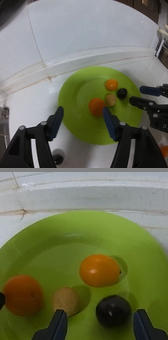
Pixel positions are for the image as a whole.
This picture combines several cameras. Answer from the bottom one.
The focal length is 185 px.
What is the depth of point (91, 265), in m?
0.169
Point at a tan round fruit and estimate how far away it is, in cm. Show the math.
Pixel: (65, 300)
Endpoints: (53, 294), (79, 307)
Apparent size = √((79 − 53)² + (307 − 294)²) = 29 px
Real size ≈ 2.6 cm
Distance from the camera = focal length × real size ÷ apparent size = 185 × 2.6 ÷ 29 = 16.6 cm
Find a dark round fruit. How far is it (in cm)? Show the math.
Pixel: (113, 309)
Endpoints: (95, 314), (131, 308)
Apparent size = √((131 − 95)² + (314 − 308)²) = 36 px
Real size ≈ 3.0 cm
Distance from the camera = focal length × real size ÷ apparent size = 185 × 3.0 ÷ 36 = 15.4 cm
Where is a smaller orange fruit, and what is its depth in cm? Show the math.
Pixel: (99, 270)
Endpoints: (78, 272), (120, 269)
Apparent size = √((120 − 78)² + (272 − 269)²) = 42 px
Real size ≈ 4.0 cm
Distance from the camera = focal length × real size ÷ apparent size = 185 × 4.0 ÷ 42 = 17.6 cm
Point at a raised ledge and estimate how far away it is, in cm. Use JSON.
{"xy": [127, 190], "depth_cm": 22.5}
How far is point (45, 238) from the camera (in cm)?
22.6
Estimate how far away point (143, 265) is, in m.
0.180
